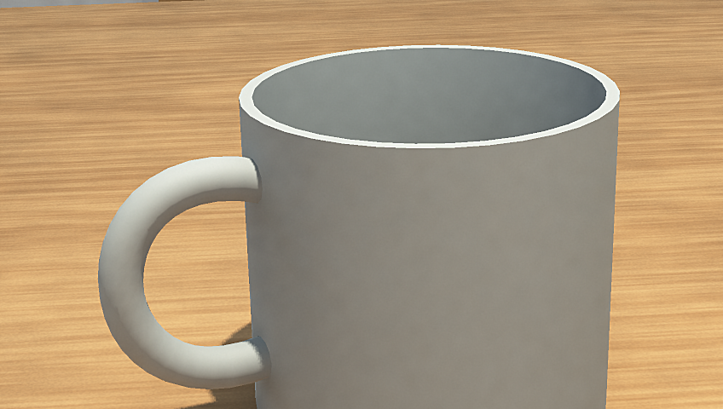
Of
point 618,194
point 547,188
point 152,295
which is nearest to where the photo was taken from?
point 547,188

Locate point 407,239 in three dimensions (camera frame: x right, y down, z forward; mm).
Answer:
(9, 7, 283)

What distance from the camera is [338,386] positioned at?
0.301 meters

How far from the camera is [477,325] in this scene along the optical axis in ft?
0.953

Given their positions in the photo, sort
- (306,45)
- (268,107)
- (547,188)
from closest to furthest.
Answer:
(547,188)
(268,107)
(306,45)

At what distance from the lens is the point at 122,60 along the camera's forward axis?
2.199 feet

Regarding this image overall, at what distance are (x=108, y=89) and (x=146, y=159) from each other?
10.8 cm

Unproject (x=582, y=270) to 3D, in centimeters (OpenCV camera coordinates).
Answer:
(4.9, 1.5, 30.1)

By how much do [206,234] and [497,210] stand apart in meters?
0.184

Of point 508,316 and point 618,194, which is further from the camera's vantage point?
point 618,194

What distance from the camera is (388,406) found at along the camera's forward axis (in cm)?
29.8

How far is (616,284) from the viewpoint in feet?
1.323

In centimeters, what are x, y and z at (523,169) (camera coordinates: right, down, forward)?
(3.3, -0.7, 28.1)

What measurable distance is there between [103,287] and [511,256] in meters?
0.088

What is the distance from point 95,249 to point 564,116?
0.562ft

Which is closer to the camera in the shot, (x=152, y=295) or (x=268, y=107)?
(x=268, y=107)

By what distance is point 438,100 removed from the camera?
0.359 m

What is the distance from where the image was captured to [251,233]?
1.033 ft

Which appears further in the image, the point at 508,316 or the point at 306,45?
the point at 306,45

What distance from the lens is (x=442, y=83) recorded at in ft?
1.173

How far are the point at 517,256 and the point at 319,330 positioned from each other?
0.152 ft

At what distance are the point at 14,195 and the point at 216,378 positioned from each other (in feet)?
0.665

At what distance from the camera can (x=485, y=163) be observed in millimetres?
278
